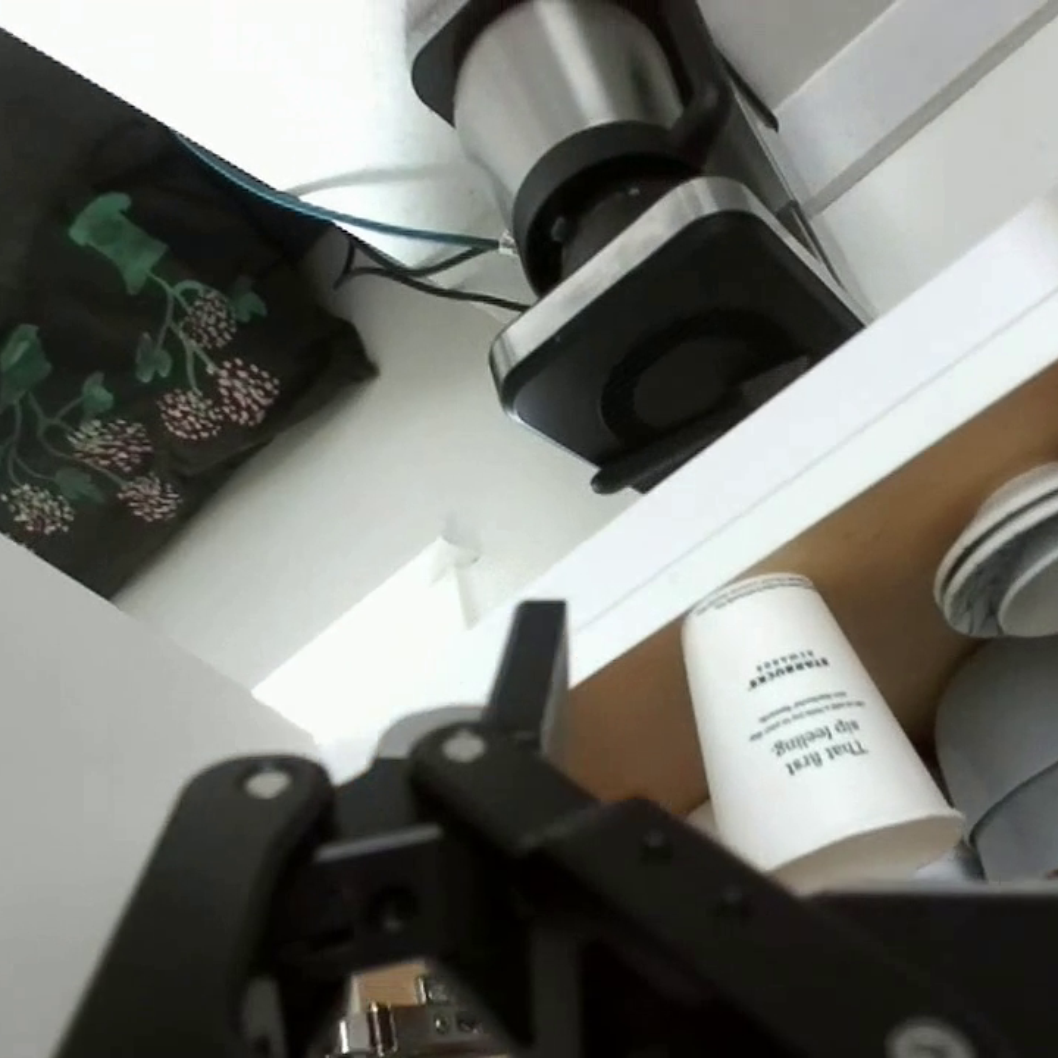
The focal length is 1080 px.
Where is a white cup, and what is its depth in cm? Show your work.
Pixel: (801, 719)
Edges: (709, 801), (880, 692)
Size in pixels = √((880 − 709)² + (801 − 692)²) = 203 px
True size ≈ 6.4 cm
Depth = focal length × true size / size in pixels = 1080 × 6.4 / 203 = 34.0 cm
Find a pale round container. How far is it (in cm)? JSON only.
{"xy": [1023, 726], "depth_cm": 42.7}
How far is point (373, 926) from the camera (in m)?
0.11
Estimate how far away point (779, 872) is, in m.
0.32
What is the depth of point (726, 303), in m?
0.57
